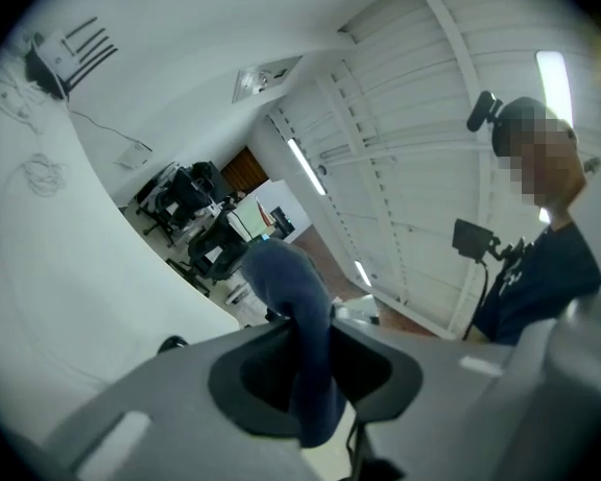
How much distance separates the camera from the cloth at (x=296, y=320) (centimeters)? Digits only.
8.9
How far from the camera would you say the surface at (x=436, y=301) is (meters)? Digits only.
2.745
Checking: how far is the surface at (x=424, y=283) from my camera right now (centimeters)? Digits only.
281.9
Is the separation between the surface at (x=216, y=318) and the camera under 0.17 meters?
no
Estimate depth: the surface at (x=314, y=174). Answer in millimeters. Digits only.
2652
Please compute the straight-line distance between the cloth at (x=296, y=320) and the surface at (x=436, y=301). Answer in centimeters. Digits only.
427.5
